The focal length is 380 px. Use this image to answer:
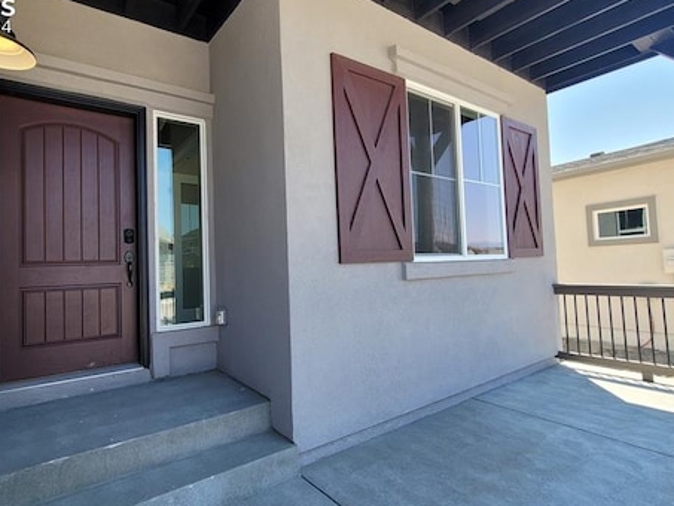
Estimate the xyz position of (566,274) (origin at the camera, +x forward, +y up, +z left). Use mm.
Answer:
(8115, -423, -4529)

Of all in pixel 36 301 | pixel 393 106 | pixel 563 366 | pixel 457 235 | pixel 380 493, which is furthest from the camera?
pixel 563 366

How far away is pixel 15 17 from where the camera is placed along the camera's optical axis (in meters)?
2.39

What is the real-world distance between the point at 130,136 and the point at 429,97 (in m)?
2.57

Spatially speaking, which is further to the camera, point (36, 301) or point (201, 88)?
point (201, 88)

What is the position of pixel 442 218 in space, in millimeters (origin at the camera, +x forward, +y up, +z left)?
(3546, 318, -929)

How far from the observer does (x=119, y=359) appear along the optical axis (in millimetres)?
2816

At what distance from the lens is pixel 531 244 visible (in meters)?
4.43

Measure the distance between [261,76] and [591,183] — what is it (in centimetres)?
719

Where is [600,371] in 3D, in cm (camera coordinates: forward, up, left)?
(432, -124, -275)

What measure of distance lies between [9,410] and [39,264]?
3.11ft

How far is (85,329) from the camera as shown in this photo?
2.68 metres

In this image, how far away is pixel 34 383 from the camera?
2408 millimetres

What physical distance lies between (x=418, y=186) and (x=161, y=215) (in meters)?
2.14

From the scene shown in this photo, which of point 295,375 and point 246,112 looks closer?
point 295,375

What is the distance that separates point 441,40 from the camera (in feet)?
11.8

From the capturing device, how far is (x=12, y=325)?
2408 millimetres

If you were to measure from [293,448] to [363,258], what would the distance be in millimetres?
1297

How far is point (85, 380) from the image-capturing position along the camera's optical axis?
2.53 m

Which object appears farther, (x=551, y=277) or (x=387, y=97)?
(x=551, y=277)

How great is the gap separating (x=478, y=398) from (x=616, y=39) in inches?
148

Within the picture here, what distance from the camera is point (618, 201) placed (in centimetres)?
728

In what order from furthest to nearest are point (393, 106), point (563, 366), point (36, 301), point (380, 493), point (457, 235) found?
point (563, 366)
point (457, 235)
point (393, 106)
point (36, 301)
point (380, 493)
